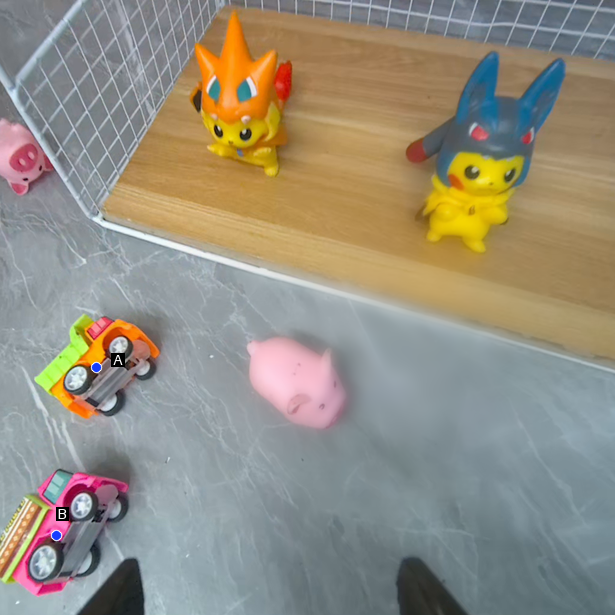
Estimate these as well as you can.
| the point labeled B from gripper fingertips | 107mm |
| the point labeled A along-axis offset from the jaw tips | 100mm |
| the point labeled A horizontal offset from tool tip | left 77mm |
